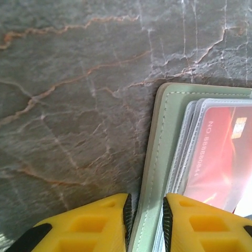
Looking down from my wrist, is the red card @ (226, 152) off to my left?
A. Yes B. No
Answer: B. No
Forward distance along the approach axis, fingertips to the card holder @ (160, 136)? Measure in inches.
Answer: 0.2in
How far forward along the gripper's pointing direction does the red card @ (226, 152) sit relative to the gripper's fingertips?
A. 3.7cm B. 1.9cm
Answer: B. 1.9cm
